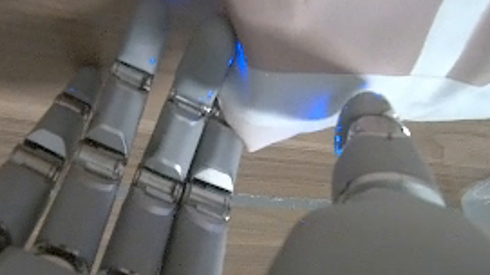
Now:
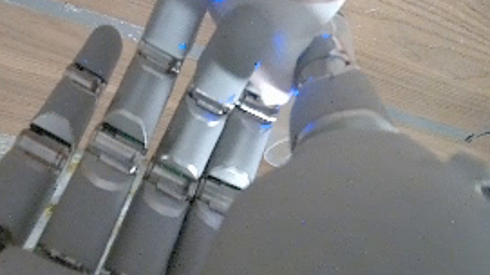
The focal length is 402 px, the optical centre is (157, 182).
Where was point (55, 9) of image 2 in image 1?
[261, 203]
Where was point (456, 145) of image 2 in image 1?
out of view
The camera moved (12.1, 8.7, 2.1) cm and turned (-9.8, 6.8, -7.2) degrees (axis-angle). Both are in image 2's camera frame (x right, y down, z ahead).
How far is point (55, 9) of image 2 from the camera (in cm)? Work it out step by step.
In image 1: (261, 203)
Lens distortion: small, but non-square pixels can throw off triangulation
Depth ≈ 29.9 cm
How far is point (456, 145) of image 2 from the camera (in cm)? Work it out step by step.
In image 1: out of view, so can't triangulate
Depth ≈ 54.6 cm
